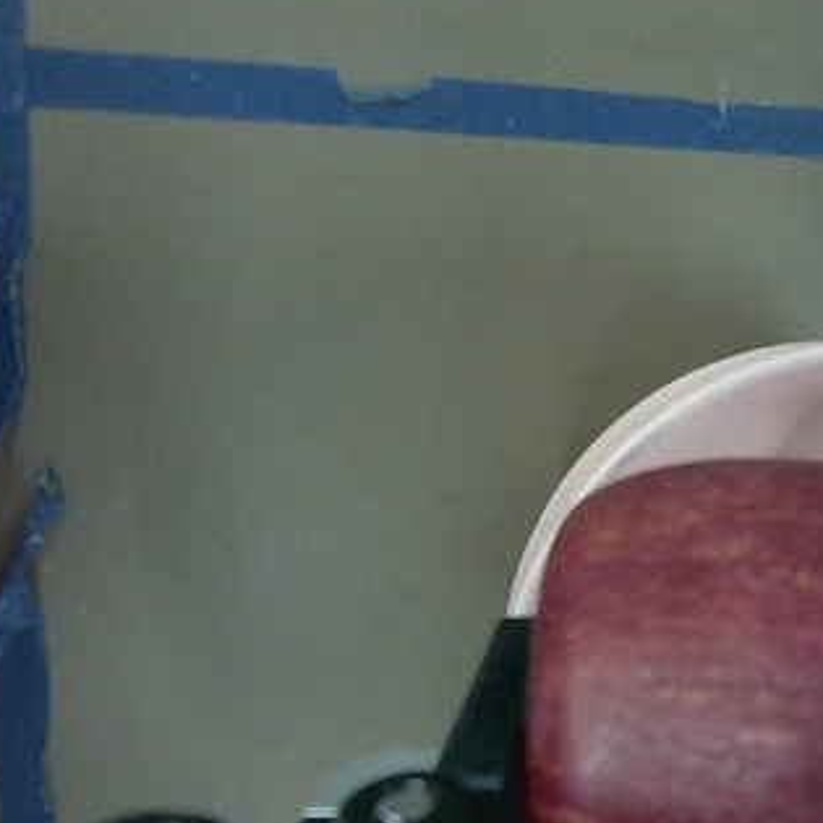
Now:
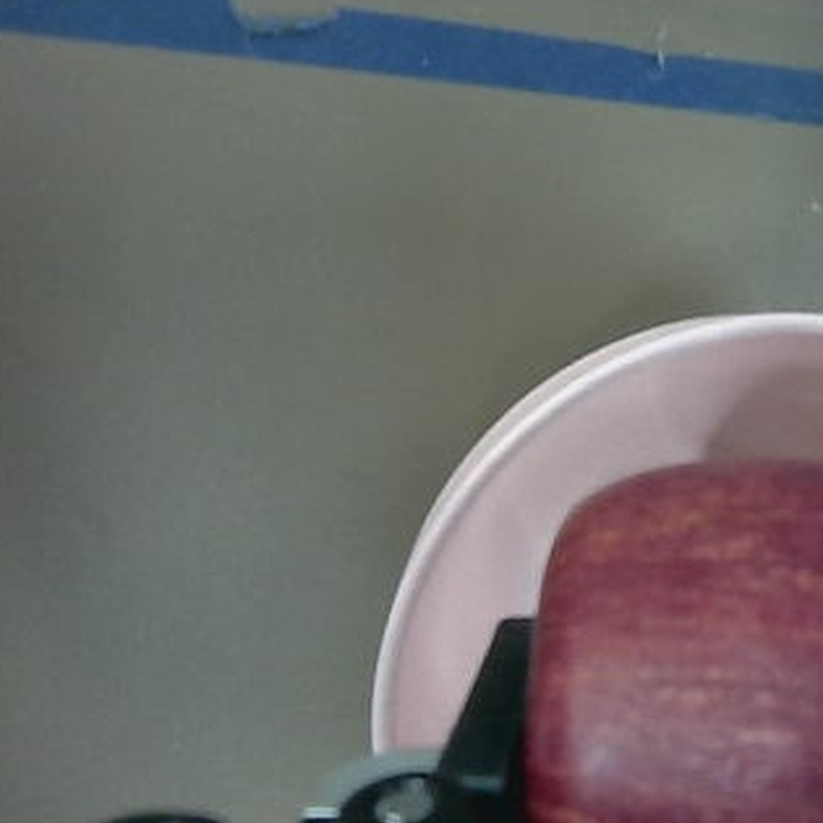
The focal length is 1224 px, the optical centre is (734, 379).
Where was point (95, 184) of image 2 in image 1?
[222, 245]
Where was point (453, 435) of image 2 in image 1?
[542, 458]
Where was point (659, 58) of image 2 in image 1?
[721, 108]
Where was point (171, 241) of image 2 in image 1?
[289, 294]
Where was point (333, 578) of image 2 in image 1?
[438, 592]
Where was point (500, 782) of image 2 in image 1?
on the gripper
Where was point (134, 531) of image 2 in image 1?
[261, 556]
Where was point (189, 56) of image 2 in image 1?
[302, 127]
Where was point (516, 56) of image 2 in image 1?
[591, 112]
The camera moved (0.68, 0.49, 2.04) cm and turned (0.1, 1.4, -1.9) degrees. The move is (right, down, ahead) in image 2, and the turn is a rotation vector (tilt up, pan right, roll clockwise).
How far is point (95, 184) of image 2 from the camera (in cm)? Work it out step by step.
Match in image 1: (222, 245)
Lens distortion: small
Without the rotation = (222, 245) rotated by (-0.1, -1.4, 1.9) degrees = (191, 228)
Shift in x = 191 - 95 = 96 px
Pixels from centre = 191 - 734 = -543 px
Depth = (focal length * move right - pixels from centre * move ahead) / shift = (1224 * 0.68 - (-543) * 2.04) / 96 = (832.32 - (-1107.72)) / 96 = 1940.04 / 96 = 20.2 cm
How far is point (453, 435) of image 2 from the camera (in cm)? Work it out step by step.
Match in image 1: (542, 458)
Lens distortion: small
Without the rotation = (542, 458) rotated by (-0.1, -1.4, 1.9) degrees = (509, 454)
Shift in x = 509 - 453 = 56 px
Pixels from centre = 509 - 734 = -225 px
Depth = (focal length * move right - pixels from centre * move ahead) / shift = (1224 * 0.68 - (-225) * 2.04) / 56 = (832.32 - (-459)) / 56 = 1291.32 / 56 = 23.1 cm
